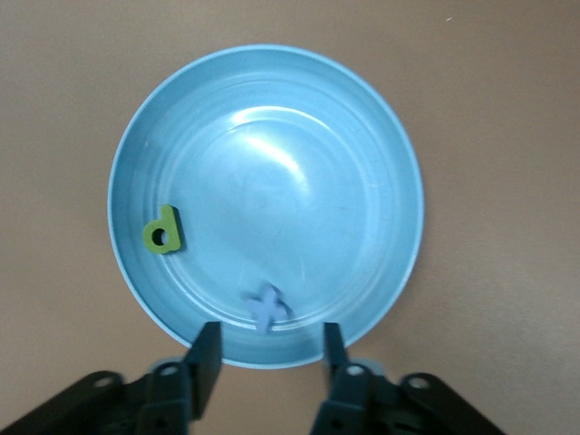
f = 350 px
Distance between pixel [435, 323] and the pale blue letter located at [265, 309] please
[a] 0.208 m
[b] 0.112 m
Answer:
b
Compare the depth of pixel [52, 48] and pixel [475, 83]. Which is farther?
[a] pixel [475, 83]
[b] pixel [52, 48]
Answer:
b
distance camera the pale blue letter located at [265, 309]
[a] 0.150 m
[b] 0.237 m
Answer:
b
